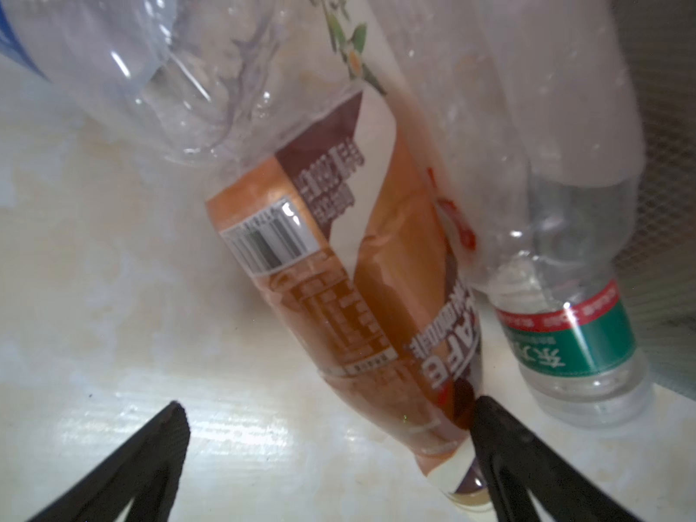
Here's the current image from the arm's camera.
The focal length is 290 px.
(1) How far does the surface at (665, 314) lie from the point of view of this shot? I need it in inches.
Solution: 4.7 in
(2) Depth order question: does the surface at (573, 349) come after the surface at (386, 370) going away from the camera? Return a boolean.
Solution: true
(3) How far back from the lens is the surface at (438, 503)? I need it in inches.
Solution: 6.3 in
